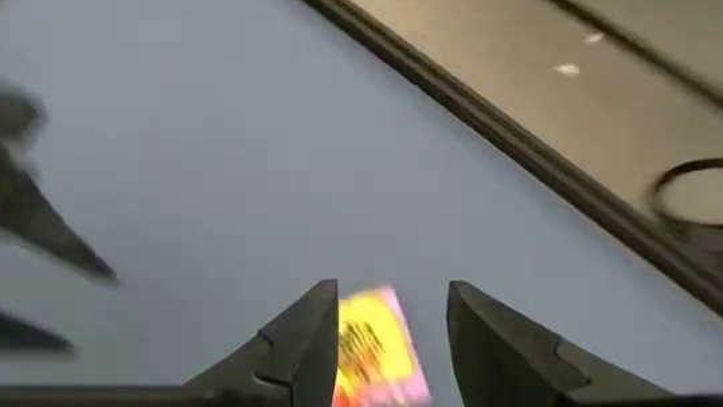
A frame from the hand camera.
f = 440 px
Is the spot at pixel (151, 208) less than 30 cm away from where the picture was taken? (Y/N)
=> N
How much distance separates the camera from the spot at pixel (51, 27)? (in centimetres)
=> 41
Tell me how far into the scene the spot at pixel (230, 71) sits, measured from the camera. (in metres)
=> 0.40
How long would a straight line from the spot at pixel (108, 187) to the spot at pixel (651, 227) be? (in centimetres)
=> 44
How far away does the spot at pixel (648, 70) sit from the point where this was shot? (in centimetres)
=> 136
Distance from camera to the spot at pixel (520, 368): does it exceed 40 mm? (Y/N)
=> Y
